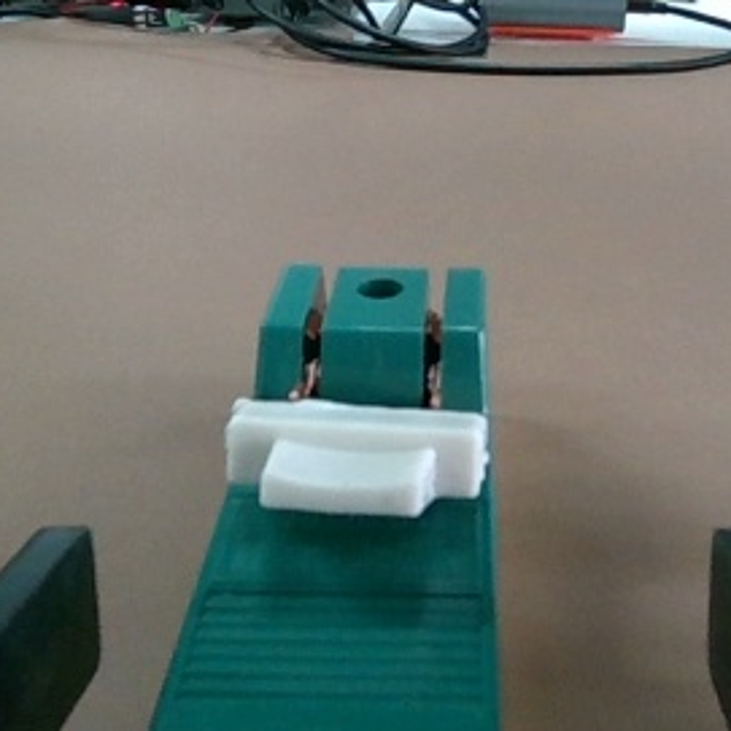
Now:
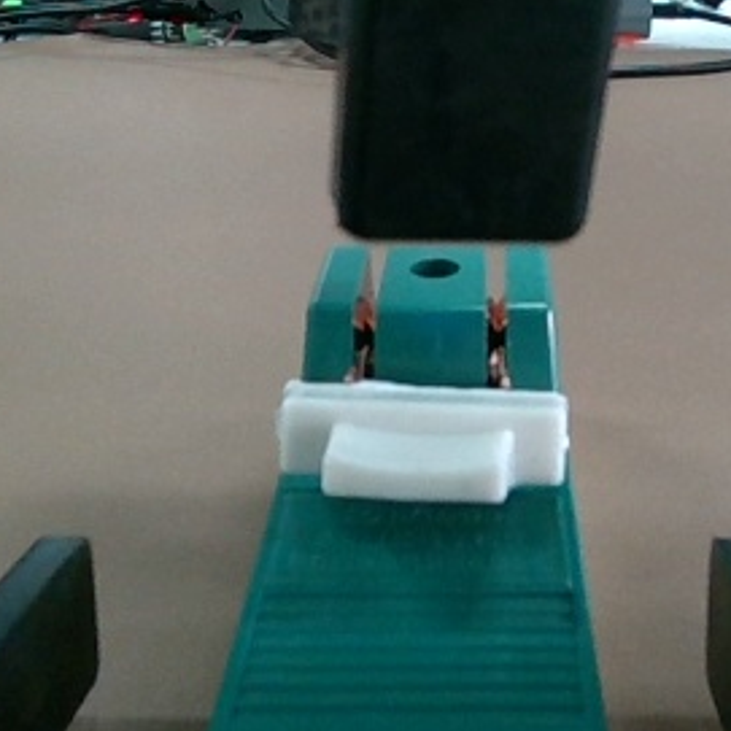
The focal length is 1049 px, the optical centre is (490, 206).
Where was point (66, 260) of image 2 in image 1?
[44, 255]
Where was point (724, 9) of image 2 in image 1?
[699, 3]
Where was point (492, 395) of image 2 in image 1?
[420, 415]
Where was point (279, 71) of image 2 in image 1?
[258, 60]
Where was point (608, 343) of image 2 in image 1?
[554, 348]
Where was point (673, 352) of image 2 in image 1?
[614, 357]
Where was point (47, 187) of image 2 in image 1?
[28, 179]
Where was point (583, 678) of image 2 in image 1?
[485, 671]
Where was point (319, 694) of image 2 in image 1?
[253, 682]
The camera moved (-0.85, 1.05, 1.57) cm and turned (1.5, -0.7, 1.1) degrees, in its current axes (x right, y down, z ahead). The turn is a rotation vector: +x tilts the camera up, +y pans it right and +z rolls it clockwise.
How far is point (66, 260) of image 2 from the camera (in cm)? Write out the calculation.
Same point in image 1: (44, 255)
Lens distortion: small
With the camera's turn undone = (44, 255) rotated by (-1.5, 0.7, -1.1) degrees = (60, 291)
Shift in y = 291 − 260 = 31 px
Pixels from centre = 291 − 206 = 85 px
Depth = (focal length × move down − pixels from centre × move ahead) / shift = (1049 × 1.05 − 85 × 1.57) / 31 = (1101.45 − 133.45) / 31 = 968 / 31 = 31.2 cm
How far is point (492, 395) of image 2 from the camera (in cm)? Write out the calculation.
Same point in image 1: (420, 415)
Lens distortion: small
With the camera's turn undone = (420, 415) rotated by (-1.5, 0.7, -1.1) degrees = (437, 445)
Shift in x = 437 − 492 = -55 px
Pixels from centre = 437 − 490 = -53 px
Depth = (focal length × move right − pixels from centre × move ahead) / shift = (1049 × (-0.85) − (-53) × 1.57) / (-55) = (-891.65 − (-83.21)) / (-55) = -808.44 / (-55) = 14.7 cm
